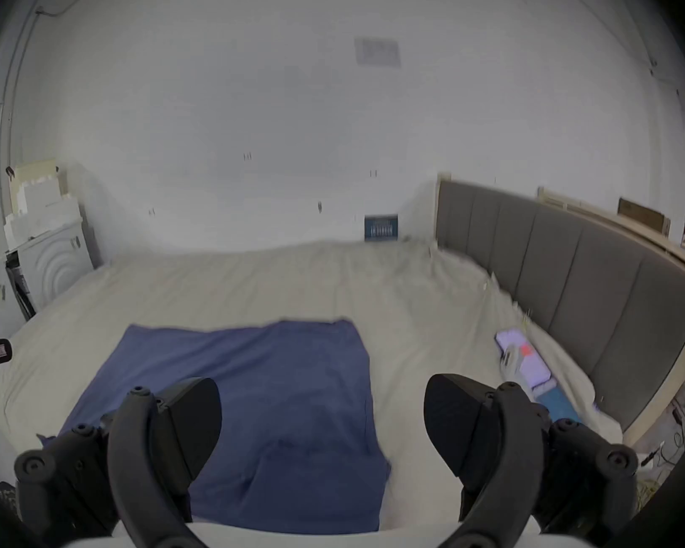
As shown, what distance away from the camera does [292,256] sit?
3.331 feet

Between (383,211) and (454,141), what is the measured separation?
554 millimetres

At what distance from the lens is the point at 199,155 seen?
974 mm

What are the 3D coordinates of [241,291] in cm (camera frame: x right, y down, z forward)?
(-32.9, 6.0, 73.1)

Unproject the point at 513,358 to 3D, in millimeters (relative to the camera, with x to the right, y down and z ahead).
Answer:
(337, 166, 377)

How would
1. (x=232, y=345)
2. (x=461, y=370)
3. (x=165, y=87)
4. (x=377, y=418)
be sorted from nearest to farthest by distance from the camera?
(x=377, y=418) < (x=461, y=370) < (x=232, y=345) < (x=165, y=87)

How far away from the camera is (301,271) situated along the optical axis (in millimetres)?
874

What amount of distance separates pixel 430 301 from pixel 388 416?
0.365 meters

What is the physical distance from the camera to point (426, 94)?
0.939 m

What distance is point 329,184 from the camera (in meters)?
1.114

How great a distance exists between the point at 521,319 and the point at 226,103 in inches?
56.88

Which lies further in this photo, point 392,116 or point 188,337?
point 392,116

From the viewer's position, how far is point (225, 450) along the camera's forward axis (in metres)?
0.279

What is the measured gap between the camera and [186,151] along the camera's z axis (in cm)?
95.4

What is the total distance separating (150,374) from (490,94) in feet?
6.058

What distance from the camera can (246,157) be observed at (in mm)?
1013

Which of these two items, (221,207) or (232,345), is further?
(221,207)

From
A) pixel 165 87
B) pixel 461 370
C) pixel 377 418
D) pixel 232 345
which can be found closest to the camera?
pixel 377 418

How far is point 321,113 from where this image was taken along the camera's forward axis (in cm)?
95.9

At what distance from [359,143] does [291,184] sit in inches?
15.17

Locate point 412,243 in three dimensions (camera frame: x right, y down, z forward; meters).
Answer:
(0.333, -0.140, 1.095)

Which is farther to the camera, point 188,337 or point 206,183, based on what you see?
point 206,183

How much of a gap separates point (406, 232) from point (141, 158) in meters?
1.563
